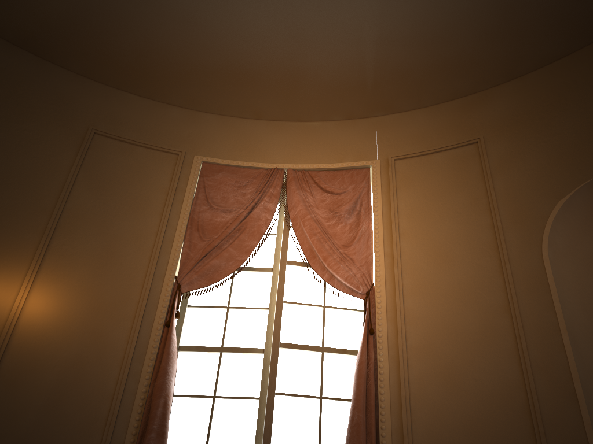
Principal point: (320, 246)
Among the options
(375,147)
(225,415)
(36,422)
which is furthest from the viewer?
(375,147)

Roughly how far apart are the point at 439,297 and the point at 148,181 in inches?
86.6

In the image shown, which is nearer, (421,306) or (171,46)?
(421,306)

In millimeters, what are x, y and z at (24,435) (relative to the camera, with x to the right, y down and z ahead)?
(-1515, 972, 2631)

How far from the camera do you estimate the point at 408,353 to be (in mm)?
3000

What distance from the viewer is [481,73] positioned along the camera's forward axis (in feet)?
12.6

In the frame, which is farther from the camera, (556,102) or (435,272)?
(556,102)

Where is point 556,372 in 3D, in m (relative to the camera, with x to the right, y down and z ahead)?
(1.22, 0.65, 2.65)

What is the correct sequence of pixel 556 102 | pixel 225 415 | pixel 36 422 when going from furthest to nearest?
pixel 556 102 → pixel 225 415 → pixel 36 422

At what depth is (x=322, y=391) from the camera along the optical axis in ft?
10.3

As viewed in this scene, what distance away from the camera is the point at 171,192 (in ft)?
12.1

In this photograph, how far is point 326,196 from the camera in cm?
382

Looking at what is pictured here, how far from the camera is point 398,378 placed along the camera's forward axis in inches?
115

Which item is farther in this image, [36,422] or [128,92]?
[128,92]

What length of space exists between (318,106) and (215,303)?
5.88ft

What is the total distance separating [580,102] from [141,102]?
324 cm

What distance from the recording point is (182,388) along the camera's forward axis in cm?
320

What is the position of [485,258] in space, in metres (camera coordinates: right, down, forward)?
(1.02, 0.08, 3.18)

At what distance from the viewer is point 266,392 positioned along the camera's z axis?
10.4ft

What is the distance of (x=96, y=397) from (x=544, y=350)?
2445mm

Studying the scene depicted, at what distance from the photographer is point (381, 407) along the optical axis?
2846 millimetres

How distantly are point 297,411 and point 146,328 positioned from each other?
3.42 feet

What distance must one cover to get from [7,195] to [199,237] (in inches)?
47.5
